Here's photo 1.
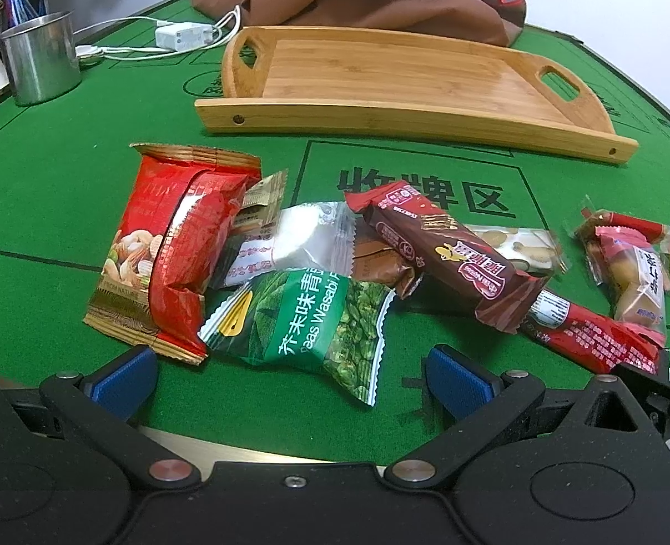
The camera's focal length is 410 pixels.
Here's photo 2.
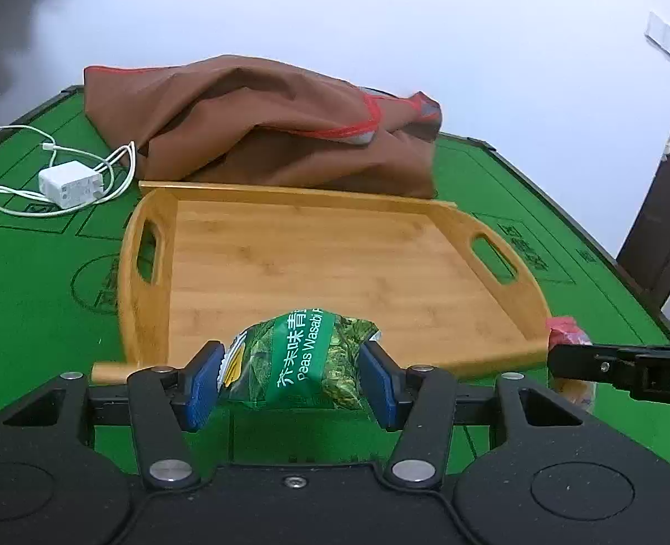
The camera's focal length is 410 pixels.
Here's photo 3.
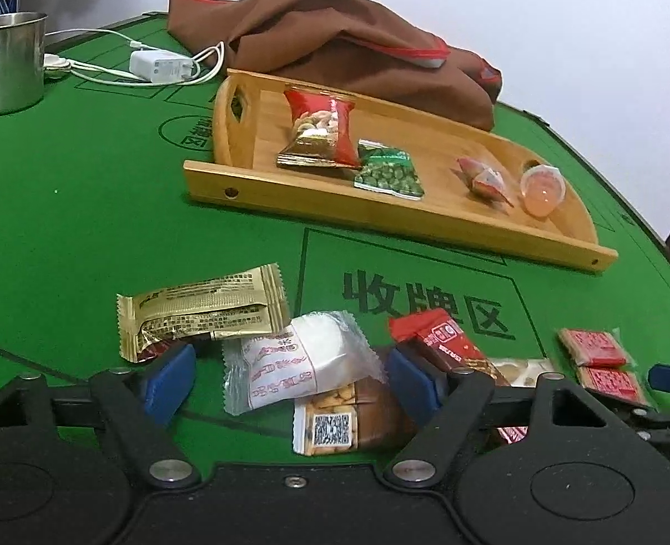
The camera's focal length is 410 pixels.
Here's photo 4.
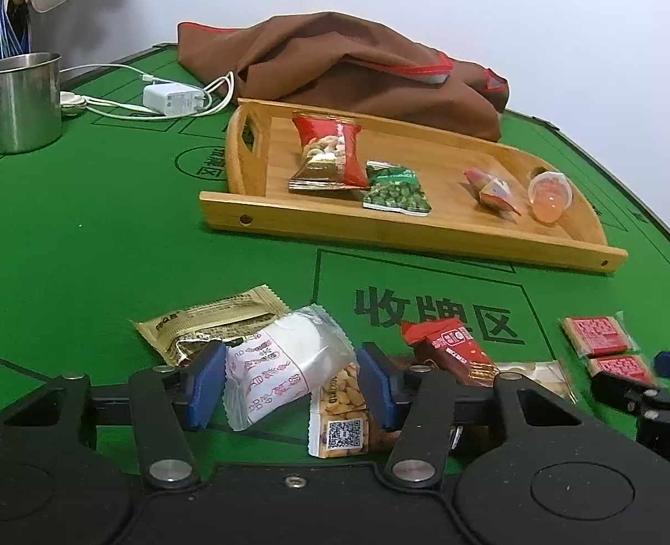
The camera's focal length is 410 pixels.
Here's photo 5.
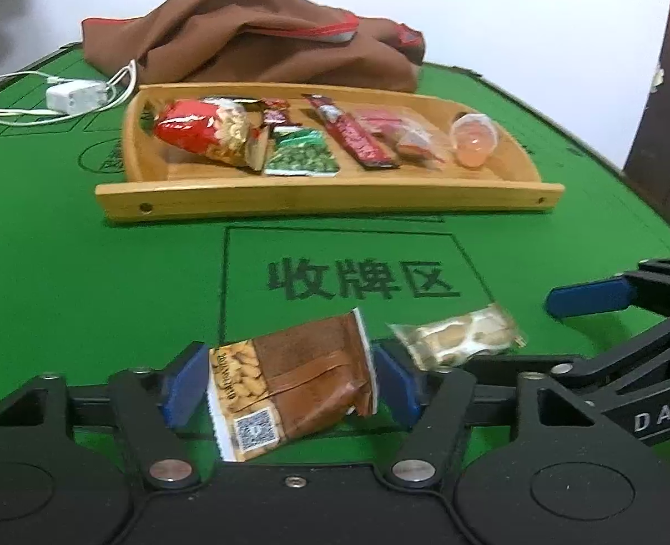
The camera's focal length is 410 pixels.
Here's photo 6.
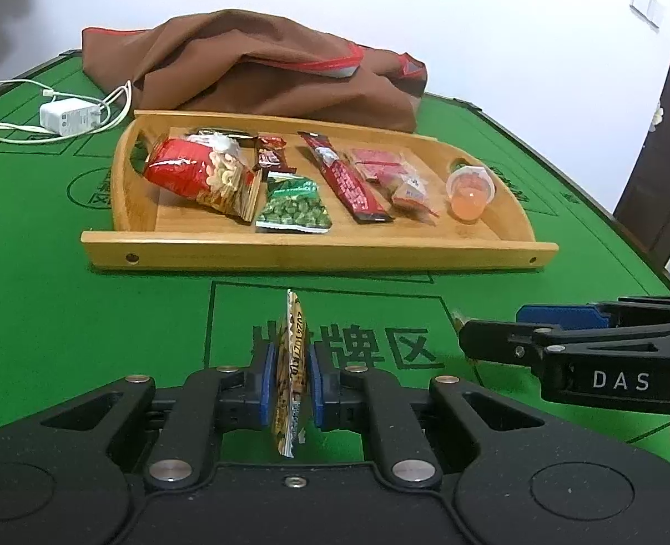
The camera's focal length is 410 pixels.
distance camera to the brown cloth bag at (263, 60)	16 in
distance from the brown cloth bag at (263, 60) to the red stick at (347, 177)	7 in
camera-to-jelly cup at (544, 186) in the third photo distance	14 in
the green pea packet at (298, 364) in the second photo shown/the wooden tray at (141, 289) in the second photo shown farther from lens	the wooden tray
